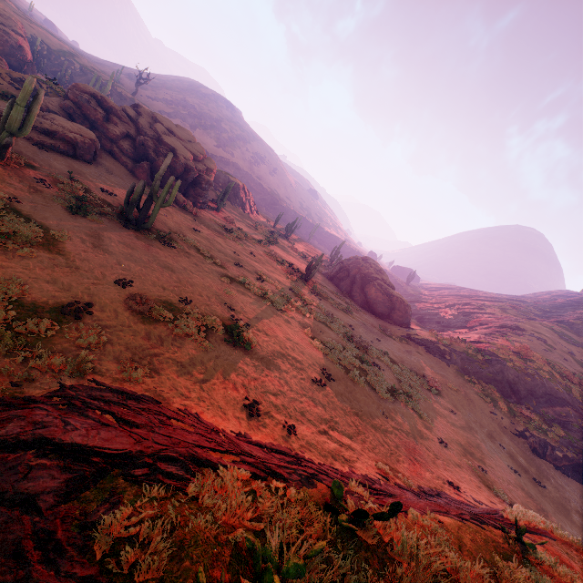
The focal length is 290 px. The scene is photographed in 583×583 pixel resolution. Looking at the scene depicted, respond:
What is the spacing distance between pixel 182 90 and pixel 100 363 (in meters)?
91.6

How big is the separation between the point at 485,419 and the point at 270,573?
24389 mm

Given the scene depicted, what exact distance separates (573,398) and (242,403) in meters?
33.0

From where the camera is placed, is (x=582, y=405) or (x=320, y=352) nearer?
(x=320, y=352)

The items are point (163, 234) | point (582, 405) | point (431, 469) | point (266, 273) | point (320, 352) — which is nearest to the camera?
point (431, 469)

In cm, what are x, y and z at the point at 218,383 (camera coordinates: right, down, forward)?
(-201, 253, 798)

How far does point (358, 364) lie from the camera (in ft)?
51.2

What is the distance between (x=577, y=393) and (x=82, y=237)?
39.4 m

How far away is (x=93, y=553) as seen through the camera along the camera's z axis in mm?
2008

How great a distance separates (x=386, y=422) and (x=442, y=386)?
12.1 meters

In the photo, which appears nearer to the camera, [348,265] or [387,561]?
[387,561]

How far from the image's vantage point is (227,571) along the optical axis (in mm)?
2059

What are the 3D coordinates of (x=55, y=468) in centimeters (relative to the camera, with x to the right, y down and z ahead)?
(-215, 161, 266)

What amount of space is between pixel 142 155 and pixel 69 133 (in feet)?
20.3

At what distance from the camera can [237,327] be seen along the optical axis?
33.8ft

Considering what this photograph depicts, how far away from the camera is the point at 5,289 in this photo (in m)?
6.39

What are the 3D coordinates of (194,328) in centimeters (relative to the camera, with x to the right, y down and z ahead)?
(-313, 119, 939)

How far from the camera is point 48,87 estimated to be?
22453 millimetres

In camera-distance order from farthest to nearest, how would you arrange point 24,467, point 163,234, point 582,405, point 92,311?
point 582,405 > point 163,234 > point 92,311 > point 24,467

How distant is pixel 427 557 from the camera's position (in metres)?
3.14

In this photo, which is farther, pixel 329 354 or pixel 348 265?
pixel 348 265

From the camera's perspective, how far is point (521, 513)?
654 cm

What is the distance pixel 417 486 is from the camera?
8758 millimetres
